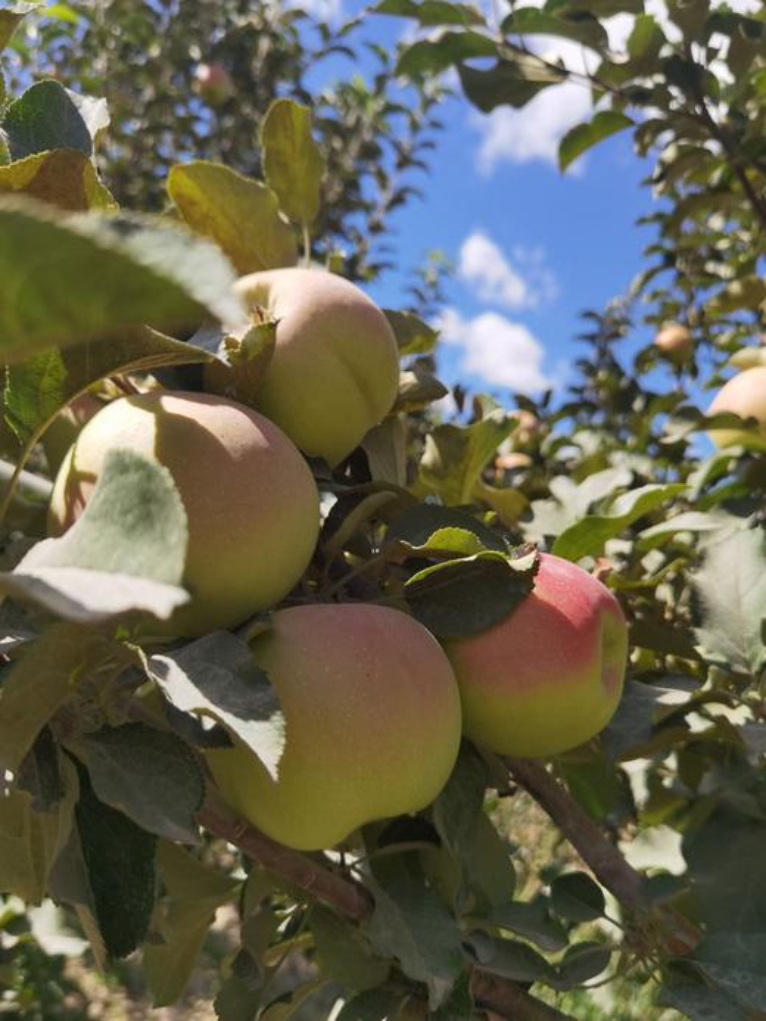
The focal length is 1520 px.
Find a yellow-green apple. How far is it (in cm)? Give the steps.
Location: (214, 494)
Edges: (108, 405), (299, 576)
Size in pixels = √((299 - 108)² + (576 - 405)²) = 256 px
Actual size ≈ 7.3 cm
Distance from the camera = focal length · actual size / size in pixels = 1520 · 7.3 / 256 = 43.3 cm
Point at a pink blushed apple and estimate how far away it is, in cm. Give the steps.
Location: (348, 724)
Edges: (277, 839), (410, 618)
Size in pixels = √((410 - 277)² + (839 - 618)²) = 258 px
Actual size ≈ 7.4 cm
Distance from the camera = focal length · actual size / size in pixels = 1520 · 7.4 / 258 = 43.6 cm
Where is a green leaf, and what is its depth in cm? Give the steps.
Location: (81, 372)
Edges: (5, 404), (201, 348)
Size in pixels = √((201 - 5)² + (404 - 348)²) = 204 px
Actual size ≈ 5.6 cm
Distance from the camera = focal length · actual size / size in pixels = 1520 · 5.6 / 204 = 41.7 cm
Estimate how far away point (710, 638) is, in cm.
61.8
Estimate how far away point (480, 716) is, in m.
0.486
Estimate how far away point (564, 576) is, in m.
0.507
